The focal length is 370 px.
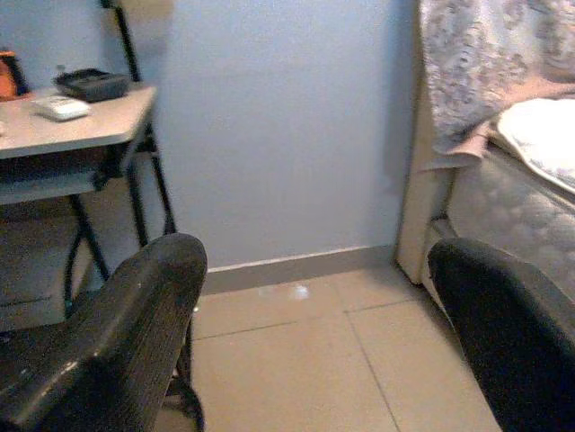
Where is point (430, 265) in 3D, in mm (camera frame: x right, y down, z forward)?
(39, 14, 102)

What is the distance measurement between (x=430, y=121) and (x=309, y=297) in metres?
0.62

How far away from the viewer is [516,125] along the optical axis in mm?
750

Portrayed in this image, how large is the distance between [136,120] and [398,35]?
673 millimetres

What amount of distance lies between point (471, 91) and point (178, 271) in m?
0.87

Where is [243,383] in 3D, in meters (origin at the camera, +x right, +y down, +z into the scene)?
(-0.118, 0.419, 0.904)

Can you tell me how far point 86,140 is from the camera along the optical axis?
1.571ft

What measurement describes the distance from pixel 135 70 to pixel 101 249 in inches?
19.77

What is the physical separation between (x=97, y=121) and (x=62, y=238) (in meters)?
0.49

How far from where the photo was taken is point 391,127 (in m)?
1.01

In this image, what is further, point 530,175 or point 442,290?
point 530,175

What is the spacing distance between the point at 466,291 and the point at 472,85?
0.84 meters

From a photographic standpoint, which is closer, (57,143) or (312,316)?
(57,143)

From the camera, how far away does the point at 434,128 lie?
2.706 feet

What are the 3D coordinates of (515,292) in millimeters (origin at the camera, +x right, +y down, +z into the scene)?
(41, 15, 68)

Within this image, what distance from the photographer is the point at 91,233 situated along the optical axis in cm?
93.7

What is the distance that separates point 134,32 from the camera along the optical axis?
0.80 meters

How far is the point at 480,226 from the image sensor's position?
2.732 ft

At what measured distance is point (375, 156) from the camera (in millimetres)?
1041

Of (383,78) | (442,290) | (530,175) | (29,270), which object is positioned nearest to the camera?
(442,290)

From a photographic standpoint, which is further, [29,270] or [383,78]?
[383,78]

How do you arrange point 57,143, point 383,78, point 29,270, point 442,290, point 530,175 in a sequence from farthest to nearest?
point 383,78 > point 29,270 > point 530,175 > point 57,143 > point 442,290

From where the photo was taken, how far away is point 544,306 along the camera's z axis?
0.207 ft
